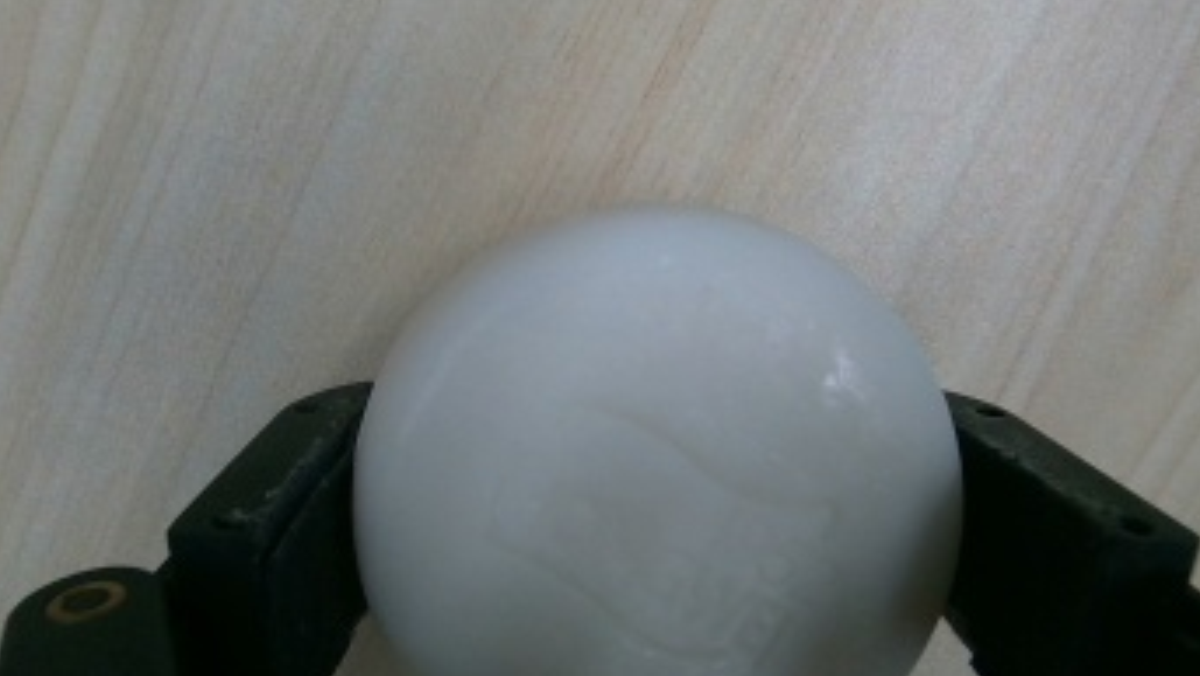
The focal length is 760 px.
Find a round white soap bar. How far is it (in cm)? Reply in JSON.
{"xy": [659, 478], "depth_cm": 7.1}
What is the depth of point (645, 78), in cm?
10.4
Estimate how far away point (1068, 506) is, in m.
0.069
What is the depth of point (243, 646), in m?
0.066
